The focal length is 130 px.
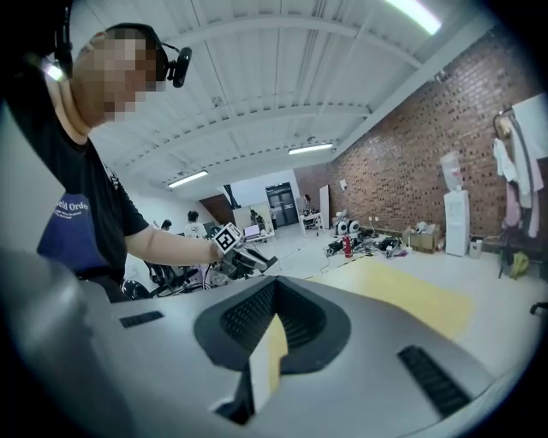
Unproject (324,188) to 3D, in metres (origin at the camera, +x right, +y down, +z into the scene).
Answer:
(2.105, -1.114, 5.212)

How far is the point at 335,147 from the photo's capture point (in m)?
3.808

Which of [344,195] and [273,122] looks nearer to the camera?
[273,122]

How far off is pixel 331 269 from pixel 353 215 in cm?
258.9

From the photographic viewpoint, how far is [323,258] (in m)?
2.551

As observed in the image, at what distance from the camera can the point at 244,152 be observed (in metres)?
3.356

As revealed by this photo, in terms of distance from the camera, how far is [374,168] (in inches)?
99.93

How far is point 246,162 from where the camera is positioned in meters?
3.663

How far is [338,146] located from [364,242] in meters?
3.086

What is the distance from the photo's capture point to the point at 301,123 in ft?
8.357

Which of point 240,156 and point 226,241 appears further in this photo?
point 240,156

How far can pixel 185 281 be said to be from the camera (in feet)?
6.553

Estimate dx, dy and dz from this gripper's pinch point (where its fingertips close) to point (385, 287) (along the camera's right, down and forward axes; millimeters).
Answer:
(436, 231, 263)

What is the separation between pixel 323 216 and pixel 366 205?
2.433 meters

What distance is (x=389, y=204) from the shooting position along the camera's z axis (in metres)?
2.368

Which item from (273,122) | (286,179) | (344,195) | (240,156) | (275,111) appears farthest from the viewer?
(286,179)

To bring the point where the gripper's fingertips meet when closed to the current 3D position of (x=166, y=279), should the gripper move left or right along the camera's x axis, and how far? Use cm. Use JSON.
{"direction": "left", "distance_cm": 180.5}

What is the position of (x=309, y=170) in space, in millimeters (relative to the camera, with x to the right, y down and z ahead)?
(1666, -2155, 5985)

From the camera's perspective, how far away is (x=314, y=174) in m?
6.119

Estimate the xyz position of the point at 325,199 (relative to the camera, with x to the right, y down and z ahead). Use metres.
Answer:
(2.145, -0.643, 5.248)

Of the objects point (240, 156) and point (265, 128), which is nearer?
point (265, 128)

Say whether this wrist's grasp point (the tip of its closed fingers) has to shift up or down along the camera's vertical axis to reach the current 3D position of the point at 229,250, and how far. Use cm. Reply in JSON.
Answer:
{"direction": "down", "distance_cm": 5.4}

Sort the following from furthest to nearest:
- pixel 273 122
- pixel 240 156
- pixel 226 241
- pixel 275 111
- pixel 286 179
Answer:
pixel 286 179, pixel 240 156, pixel 273 122, pixel 275 111, pixel 226 241

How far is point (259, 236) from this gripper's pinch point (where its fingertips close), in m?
2.515

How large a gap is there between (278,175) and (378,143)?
4.415 metres

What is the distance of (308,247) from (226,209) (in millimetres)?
4160

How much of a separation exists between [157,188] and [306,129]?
178.56 inches
